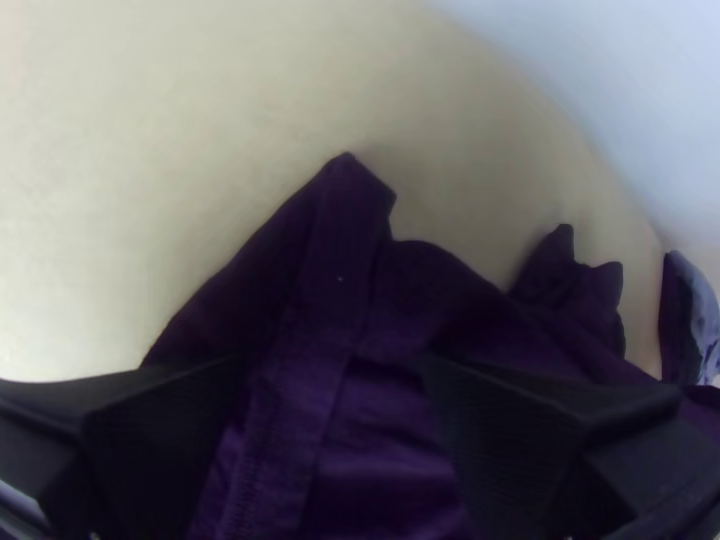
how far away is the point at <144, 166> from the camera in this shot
8.0 cm
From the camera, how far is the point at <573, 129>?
19.5 cm
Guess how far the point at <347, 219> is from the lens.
10.4 cm
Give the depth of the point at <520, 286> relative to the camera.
14.3 cm
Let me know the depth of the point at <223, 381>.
8.1 cm
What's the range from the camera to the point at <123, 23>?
7.1 cm
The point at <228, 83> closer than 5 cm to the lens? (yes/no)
No
